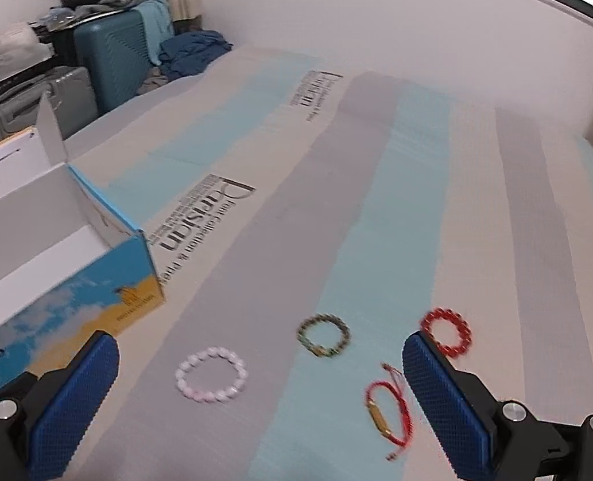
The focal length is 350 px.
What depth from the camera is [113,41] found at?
82.9 cm

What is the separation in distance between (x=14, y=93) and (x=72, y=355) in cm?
79.4

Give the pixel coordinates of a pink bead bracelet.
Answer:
(212, 374)

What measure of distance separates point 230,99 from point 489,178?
68.2 centimetres

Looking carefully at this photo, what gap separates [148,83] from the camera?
100.4 centimetres

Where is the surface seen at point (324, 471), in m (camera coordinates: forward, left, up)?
(0.290, -0.032, -0.223)

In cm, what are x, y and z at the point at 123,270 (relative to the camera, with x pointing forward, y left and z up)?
(33.9, 18.0, -3.2)

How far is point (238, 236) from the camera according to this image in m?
0.524

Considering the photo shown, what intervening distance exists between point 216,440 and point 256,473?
0.174ft

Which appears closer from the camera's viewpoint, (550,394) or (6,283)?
(550,394)

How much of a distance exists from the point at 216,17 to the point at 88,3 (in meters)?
0.483

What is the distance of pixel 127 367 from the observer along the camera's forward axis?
13.68 inches

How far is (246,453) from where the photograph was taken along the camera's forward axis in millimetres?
298

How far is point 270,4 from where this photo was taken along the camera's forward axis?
3.309 ft

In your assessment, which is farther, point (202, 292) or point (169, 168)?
point (169, 168)

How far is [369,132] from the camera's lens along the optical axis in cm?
80.5

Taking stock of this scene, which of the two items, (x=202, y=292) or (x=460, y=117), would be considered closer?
(x=202, y=292)

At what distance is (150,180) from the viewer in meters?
0.619
